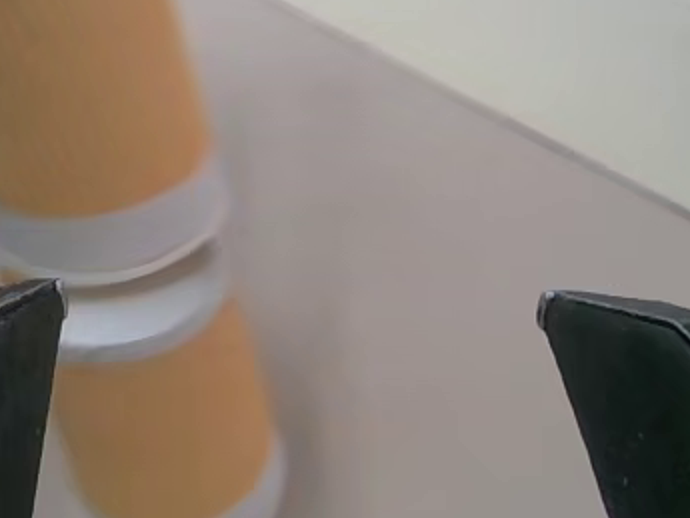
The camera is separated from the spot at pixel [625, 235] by 0.344 m.
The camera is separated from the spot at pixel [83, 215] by 0.163 m.
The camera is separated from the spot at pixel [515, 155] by 0.397 m.
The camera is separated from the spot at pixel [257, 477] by 0.222 m.
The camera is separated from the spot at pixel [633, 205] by 0.361 m.
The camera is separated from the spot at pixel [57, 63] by 0.149 m.
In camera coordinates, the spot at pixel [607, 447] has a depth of 0.093 m.
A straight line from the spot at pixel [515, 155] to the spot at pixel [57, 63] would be 0.283 m long.
